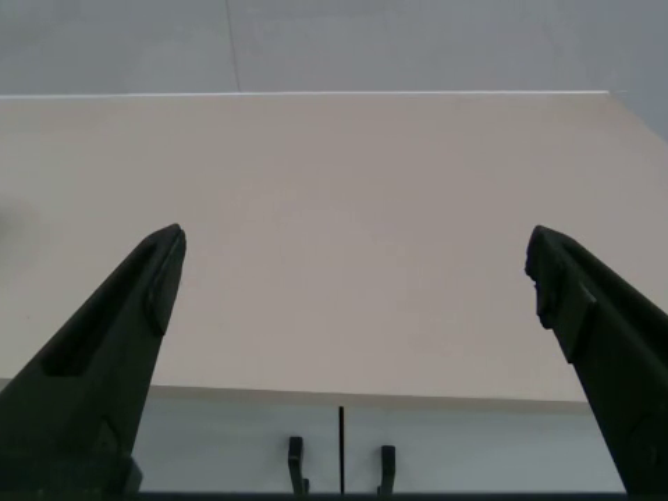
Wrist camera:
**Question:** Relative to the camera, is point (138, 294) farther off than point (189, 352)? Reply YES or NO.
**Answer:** NO

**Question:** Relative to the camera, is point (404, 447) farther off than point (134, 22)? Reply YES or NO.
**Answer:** NO

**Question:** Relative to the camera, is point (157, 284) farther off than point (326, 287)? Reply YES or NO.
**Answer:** NO

